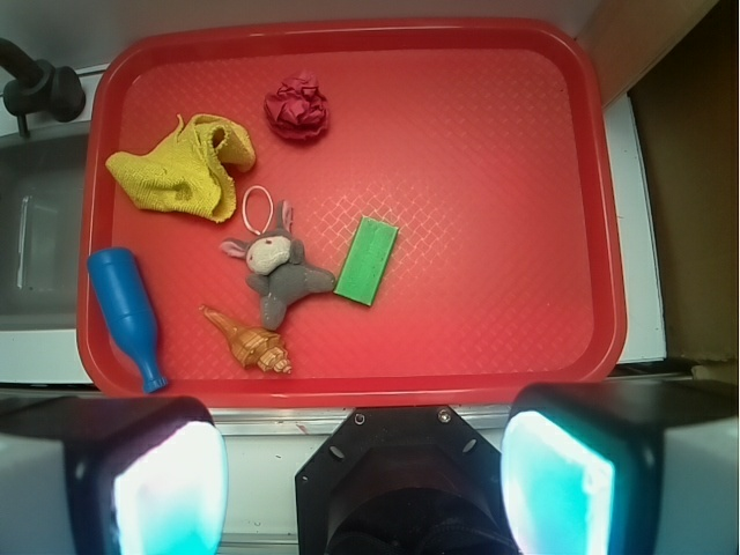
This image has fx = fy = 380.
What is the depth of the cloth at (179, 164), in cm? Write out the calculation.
Physical span: about 7.0 cm
Edge pixels: (171, 212), (187, 123)
Span in the image = sqrt((187 - 171)^2 + (212 - 123)^2) = 90 px
Distance = focal length * physical span / span in the image = 380 * 7.0 / 90 = 29.6 cm
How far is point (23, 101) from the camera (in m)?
0.282
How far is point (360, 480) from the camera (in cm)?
22.7
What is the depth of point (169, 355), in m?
0.293
